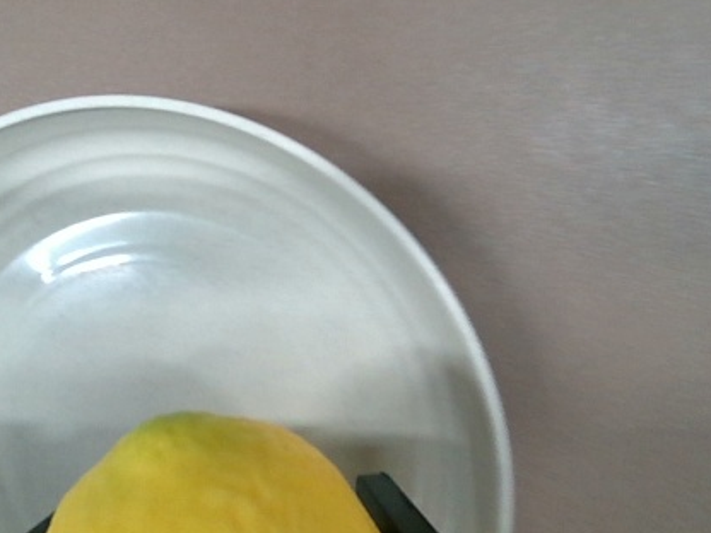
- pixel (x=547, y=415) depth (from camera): 19.0 centimetres
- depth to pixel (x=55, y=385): 18.8 centimetres
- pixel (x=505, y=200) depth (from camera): 18.3 centimetres
